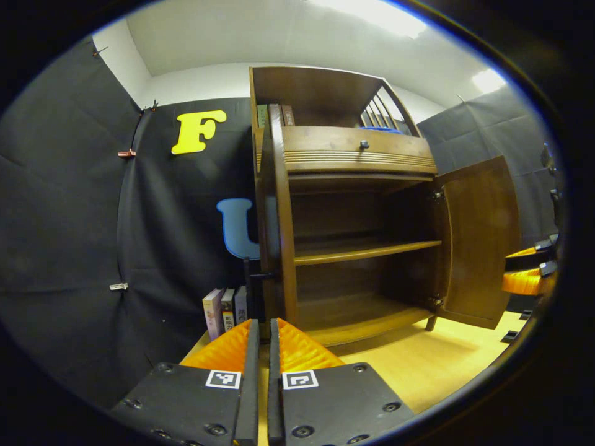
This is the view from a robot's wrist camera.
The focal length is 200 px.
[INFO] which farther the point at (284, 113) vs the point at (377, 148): The point at (284, 113)
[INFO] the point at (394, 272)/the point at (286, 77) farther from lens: The point at (394, 272)
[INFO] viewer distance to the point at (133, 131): 70.3 centimeters
